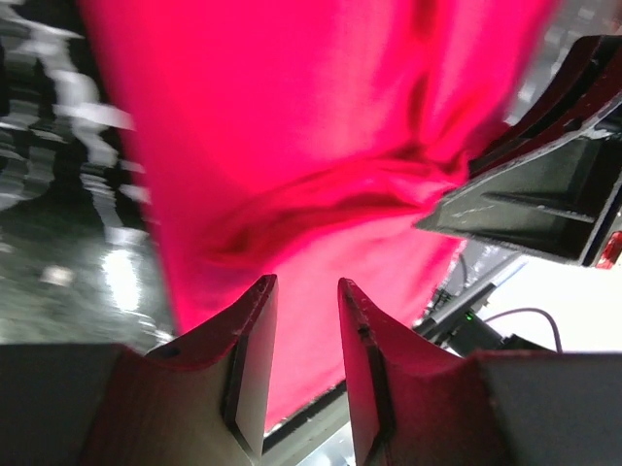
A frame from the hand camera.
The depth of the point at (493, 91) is 7.1 in.
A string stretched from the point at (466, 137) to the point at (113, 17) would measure 6.0 in.
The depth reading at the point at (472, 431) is 1.3 in.
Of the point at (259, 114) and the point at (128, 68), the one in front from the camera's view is the point at (128, 68).
